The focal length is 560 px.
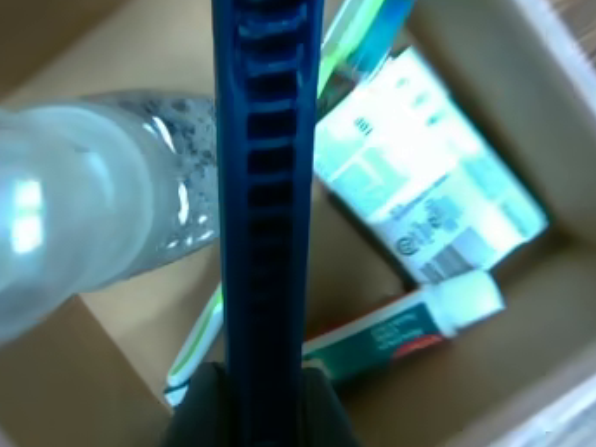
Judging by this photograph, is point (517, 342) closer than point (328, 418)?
No

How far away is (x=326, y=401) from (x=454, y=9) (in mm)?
136

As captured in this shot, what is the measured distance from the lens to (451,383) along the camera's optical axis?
0.627ft

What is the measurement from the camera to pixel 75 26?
0.205 meters

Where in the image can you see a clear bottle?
[25,224]

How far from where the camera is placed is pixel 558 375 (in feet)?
0.531

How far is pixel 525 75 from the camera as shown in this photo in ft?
0.517

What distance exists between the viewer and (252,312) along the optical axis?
0.076 metres

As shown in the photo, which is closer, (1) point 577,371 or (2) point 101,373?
(1) point 577,371

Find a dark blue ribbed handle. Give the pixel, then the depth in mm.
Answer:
(264, 137), 65 mm

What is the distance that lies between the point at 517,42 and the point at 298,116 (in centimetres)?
10.6

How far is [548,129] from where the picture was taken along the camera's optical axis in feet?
0.563

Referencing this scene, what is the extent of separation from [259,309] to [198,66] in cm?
17.6

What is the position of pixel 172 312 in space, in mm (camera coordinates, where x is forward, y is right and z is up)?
(246, -55, -39)

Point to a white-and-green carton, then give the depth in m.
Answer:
(430,175), 0.210 m

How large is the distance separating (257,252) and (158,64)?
0.181m

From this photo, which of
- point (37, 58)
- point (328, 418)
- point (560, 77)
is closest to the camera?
point (328, 418)

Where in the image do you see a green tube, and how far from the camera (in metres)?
(402, 331), 0.209 metres

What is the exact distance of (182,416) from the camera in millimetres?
74

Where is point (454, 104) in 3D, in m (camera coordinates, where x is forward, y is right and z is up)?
(0.207, 0.057, 0.044)

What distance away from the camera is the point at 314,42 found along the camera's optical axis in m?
0.061
